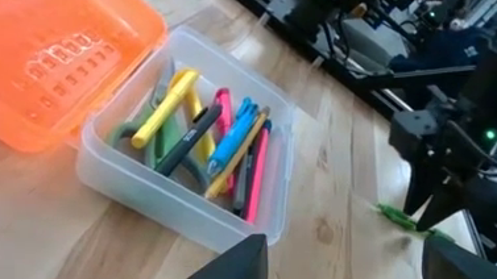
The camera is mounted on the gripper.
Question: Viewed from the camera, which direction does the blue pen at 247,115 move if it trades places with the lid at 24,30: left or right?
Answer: left

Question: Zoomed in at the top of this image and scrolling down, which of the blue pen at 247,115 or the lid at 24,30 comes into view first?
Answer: the lid

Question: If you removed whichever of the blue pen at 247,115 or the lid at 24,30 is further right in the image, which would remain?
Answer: the lid

